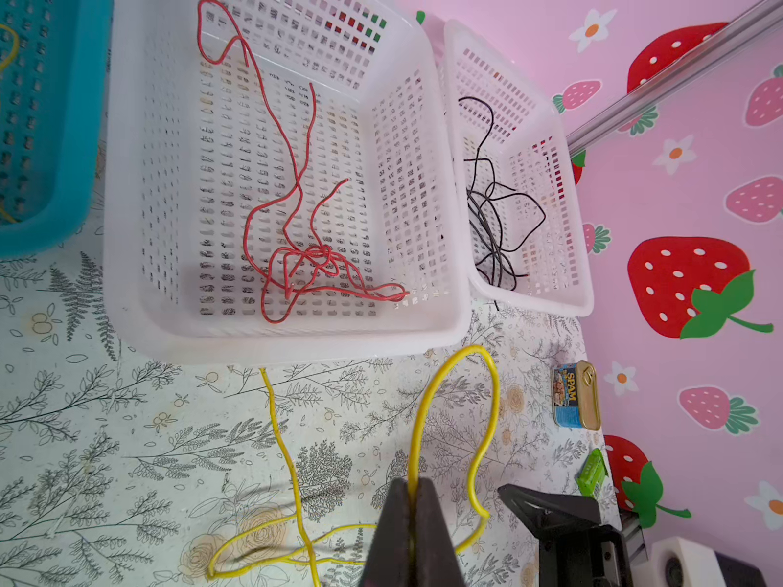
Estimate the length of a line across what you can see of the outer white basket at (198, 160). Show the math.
Physical span ≈ 26.9 cm
Edges: (107, 181), (453, 181)
Apparent span = 453 - 107 = 346 px
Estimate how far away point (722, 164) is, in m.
0.545
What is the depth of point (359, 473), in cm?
32.9
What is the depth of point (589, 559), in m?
0.265
